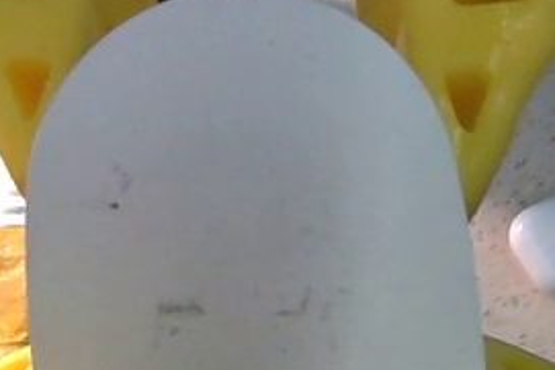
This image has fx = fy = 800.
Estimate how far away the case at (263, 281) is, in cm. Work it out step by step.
Physical span: about 3.9 cm
Edge pixels: (29, 281), (476, 281)
Apparent span = 476 - 29 = 447 px
Depth = focal length * physical span / apparent span = 800 * 3.9 / 447 = 7.0 cm
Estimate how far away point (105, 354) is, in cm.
6.8
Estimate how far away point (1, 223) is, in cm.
45.5
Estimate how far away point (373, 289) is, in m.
0.07
